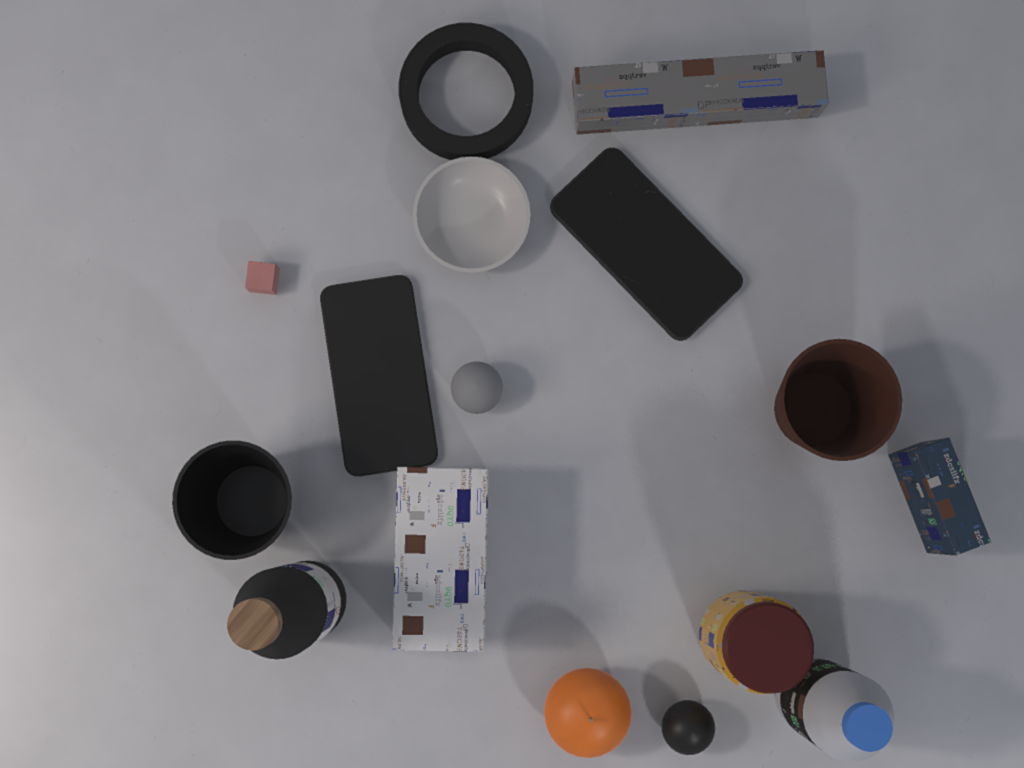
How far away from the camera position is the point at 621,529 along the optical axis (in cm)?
103.8

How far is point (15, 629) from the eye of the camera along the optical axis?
1.026 metres

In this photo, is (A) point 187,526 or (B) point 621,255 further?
(B) point 621,255

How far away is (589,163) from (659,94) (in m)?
0.076

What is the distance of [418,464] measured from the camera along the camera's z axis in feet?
3.388

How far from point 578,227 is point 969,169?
0.314 m

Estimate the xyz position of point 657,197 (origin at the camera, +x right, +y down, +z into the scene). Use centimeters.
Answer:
(11.3, -14.5, 105.4)

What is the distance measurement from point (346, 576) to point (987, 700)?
49.7cm

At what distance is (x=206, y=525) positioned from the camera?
39.21 inches

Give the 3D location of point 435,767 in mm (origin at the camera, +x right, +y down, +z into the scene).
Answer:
(-58, 289, 1019)

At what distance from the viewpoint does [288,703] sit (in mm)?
1022

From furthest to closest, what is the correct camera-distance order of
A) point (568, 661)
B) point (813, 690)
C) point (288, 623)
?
point (568, 661), point (813, 690), point (288, 623)

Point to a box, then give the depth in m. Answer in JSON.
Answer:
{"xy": [699, 92], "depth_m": 1.033}

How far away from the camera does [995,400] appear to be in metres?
1.050

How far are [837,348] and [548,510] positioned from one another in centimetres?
24.8

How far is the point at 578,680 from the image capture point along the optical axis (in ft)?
3.213

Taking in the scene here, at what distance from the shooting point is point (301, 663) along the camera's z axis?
102.5 centimetres
